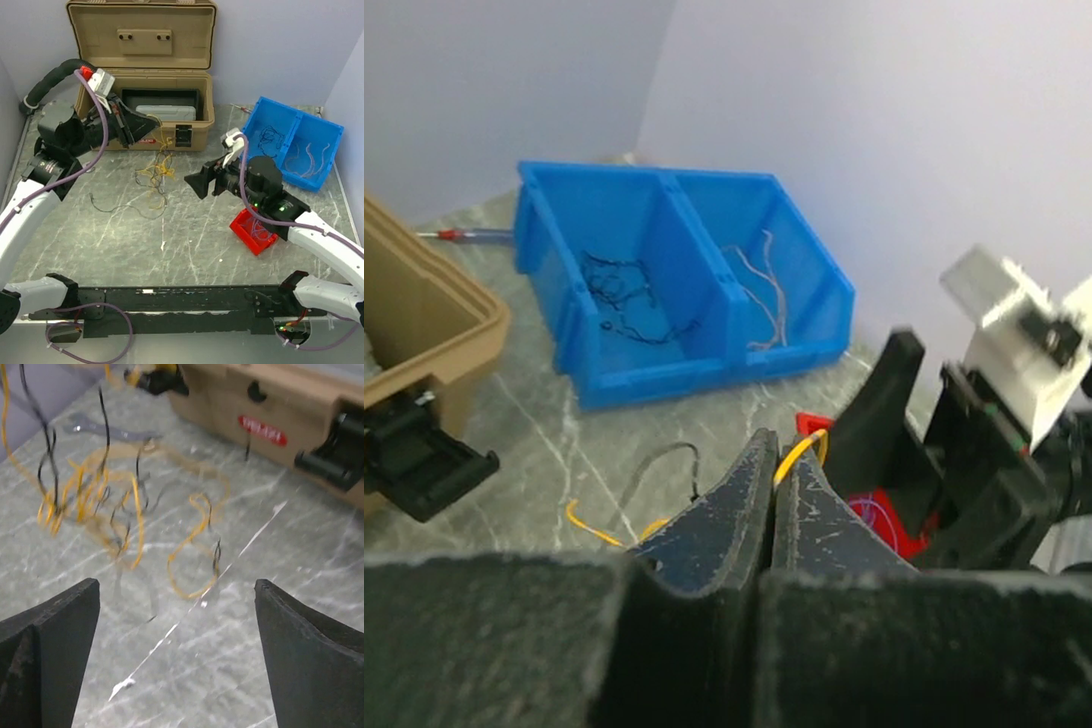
Along the camera's viewing axis, the surface at (635, 253) is 776 millimeters out.
Along the camera's viewing axis, the surface at (367, 511) is 499 millimeters out.
Along the camera's viewing axis, the surface at (491, 182) is 770 millimeters out.
Along the camera's viewing axis, the surface at (721, 117) is 849 millimeters out.
Along the camera's viewing axis, the surface at (620, 158) is 929 millimeters out.
Along the camera's viewing axis, the surface at (724, 340) is 653 millimeters out.
